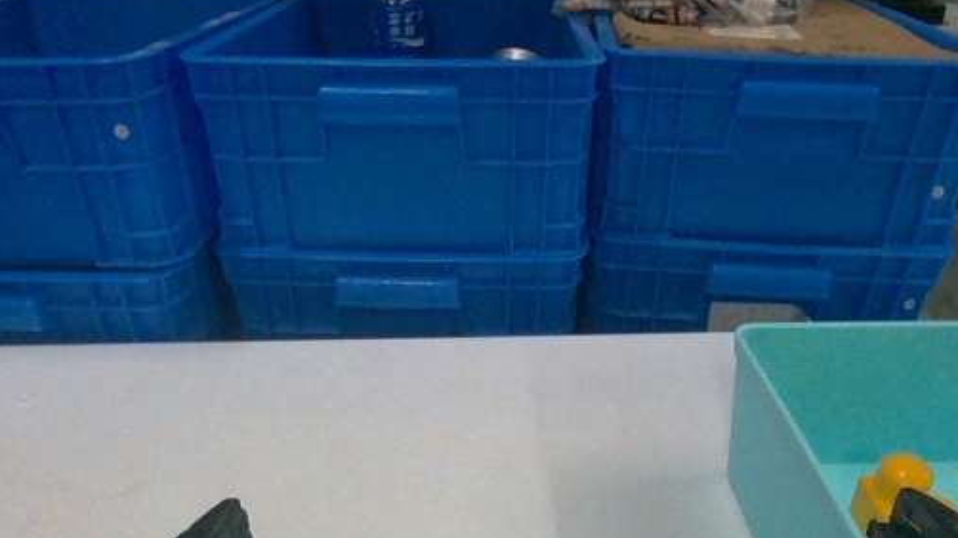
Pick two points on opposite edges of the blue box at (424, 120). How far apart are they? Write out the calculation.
Physical span ≈ 29.3 cm
Endpoints: (207, 120), (590, 120)
Span in the image = 590 − 207 = 383 px
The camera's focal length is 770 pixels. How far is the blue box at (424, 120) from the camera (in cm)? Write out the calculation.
Depth = focal length × physical span ÷ span in the image = 770 × 29.3 ÷ 383 = 58.9 cm
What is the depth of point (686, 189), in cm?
65.4
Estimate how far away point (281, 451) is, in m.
0.50
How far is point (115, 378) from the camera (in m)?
0.57
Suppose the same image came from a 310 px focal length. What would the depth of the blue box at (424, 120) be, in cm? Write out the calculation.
Depth = focal length × physical span ÷ span in the image = 310 × 29.3 ÷ 383 = 23.7 cm
